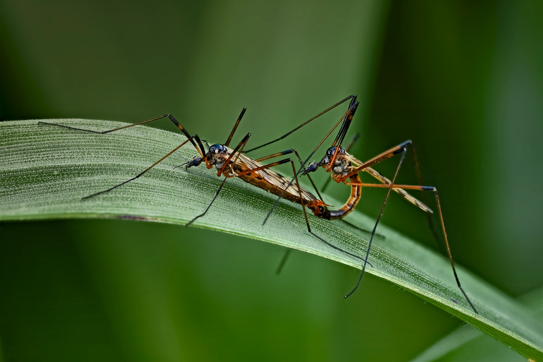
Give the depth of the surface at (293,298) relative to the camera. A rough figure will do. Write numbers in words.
four centimetres
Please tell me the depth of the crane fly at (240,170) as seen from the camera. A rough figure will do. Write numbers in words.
five centimetres
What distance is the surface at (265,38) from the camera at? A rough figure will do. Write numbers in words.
five centimetres
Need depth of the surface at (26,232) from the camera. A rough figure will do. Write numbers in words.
four centimetres
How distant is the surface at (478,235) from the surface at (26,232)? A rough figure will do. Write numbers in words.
four centimetres
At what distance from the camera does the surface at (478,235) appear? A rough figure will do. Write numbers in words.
five centimetres
